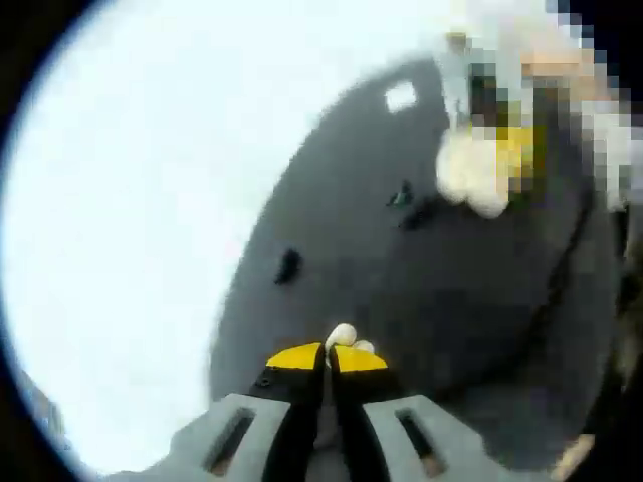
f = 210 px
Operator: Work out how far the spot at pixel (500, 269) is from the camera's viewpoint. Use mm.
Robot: 102 millimetres from the camera.
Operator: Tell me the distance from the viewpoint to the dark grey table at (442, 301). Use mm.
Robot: It's roughly 127 millimetres from the lens.
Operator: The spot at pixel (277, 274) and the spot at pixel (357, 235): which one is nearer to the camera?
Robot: The spot at pixel (357, 235) is closer to the camera.
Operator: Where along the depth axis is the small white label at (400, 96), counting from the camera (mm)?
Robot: Its depth is about 295 millimetres.
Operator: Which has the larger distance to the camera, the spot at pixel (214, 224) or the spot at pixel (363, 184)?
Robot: Looks like the spot at pixel (214, 224).
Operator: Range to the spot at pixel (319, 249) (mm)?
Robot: Approximately 271 millimetres.
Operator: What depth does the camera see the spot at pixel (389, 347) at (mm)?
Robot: About 142 millimetres from the camera.
